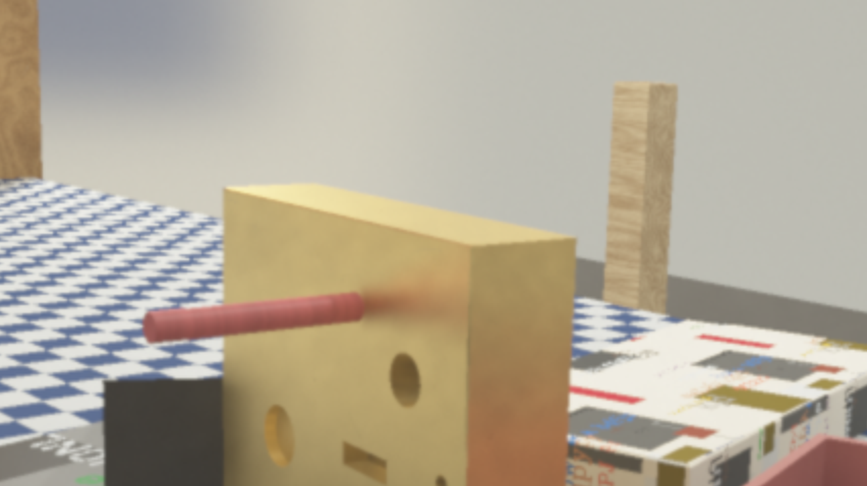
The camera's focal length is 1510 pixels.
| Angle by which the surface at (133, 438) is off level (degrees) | 90 |
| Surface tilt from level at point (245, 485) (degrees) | 90 |
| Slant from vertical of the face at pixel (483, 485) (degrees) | 0 |
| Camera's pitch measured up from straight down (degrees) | 82 |
